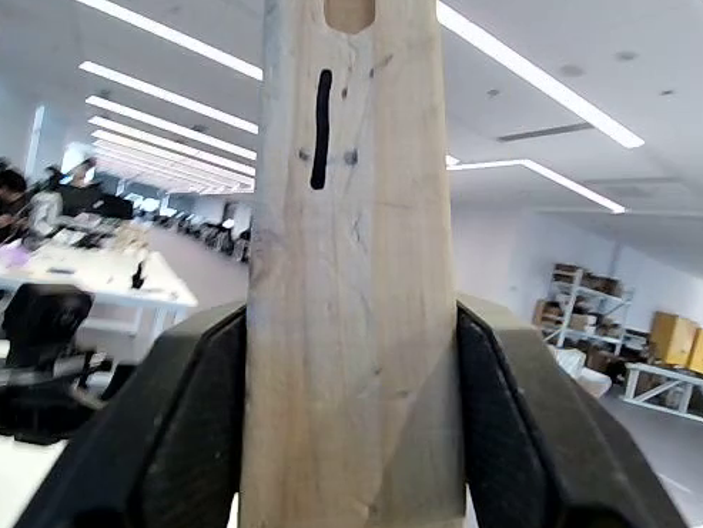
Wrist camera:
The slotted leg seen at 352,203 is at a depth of 3.4 in.
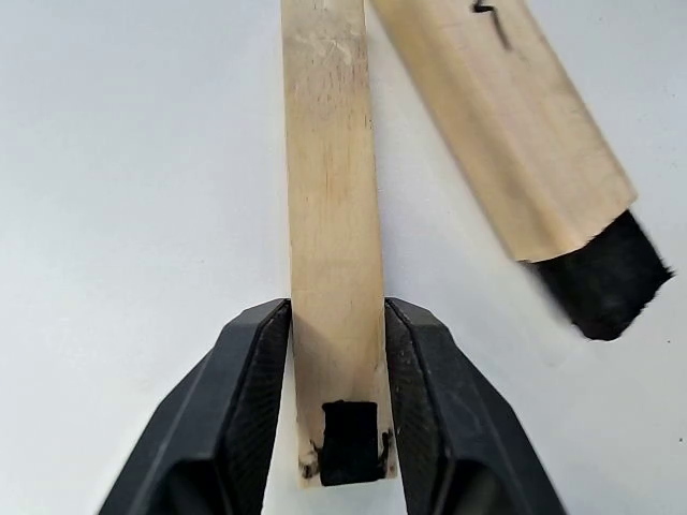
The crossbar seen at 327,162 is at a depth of 3.9 in.
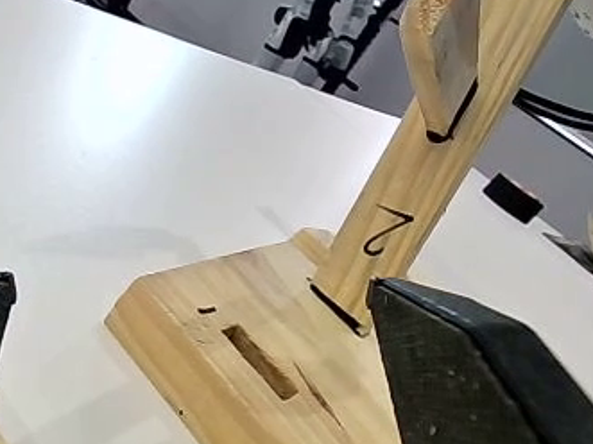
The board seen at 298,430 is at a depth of 7.2 in.
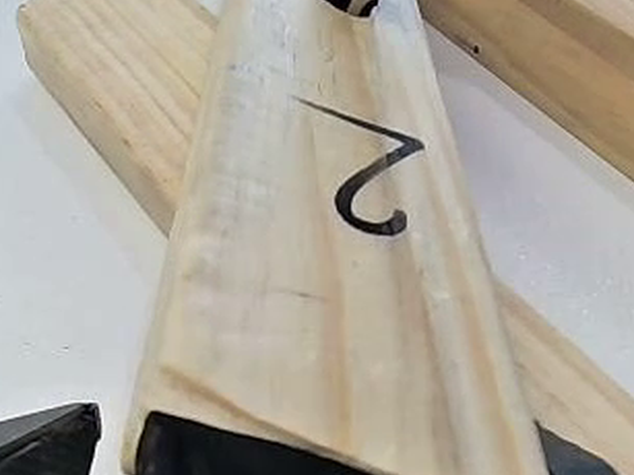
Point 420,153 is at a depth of 4.0 in.
